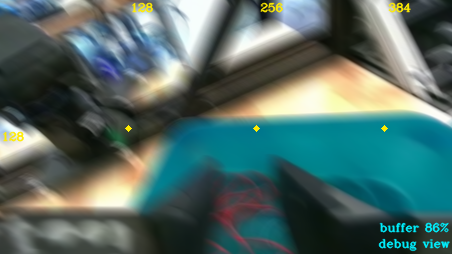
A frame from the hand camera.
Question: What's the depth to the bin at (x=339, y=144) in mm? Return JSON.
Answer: {"estimate_mm": 165}

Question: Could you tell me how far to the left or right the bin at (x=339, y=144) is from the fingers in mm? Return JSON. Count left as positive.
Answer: {"left_mm": -71}

